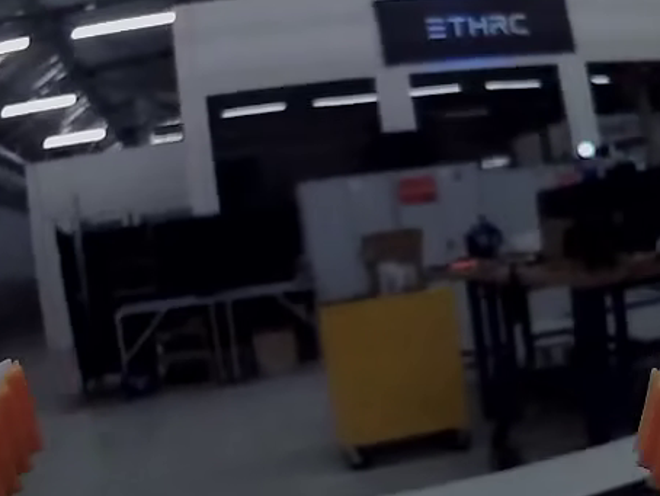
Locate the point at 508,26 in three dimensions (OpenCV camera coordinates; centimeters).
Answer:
(128.1, -159.9, 549.4)

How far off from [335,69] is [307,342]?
2.250m

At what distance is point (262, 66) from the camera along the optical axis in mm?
5581

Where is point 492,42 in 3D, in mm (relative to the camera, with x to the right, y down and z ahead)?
(1156, -1469, 5496)

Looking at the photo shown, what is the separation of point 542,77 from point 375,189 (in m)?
1.614

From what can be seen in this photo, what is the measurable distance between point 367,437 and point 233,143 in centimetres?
244.4

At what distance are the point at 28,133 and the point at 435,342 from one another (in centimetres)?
448.6

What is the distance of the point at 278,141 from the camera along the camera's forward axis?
18.282ft

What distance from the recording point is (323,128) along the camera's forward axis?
557.8cm

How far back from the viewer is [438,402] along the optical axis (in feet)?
13.554

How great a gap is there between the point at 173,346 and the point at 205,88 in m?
2.138

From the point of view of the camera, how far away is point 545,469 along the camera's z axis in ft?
3.902

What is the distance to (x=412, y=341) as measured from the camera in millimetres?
4116

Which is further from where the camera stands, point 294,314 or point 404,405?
point 294,314

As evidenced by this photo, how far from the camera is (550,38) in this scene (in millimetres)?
5506

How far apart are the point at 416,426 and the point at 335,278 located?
3.943 ft

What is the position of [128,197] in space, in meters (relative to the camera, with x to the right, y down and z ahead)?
(-1.585, -0.401, 6.150)

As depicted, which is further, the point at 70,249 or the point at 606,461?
the point at 70,249

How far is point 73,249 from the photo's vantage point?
630.7 centimetres

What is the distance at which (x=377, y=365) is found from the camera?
4095mm

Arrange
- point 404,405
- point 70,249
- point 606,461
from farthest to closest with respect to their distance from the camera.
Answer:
point 70,249 > point 404,405 > point 606,461

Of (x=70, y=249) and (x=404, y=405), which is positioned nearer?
(x=404, y=405)

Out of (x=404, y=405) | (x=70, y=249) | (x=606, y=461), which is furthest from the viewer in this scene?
(x=70, y=249)
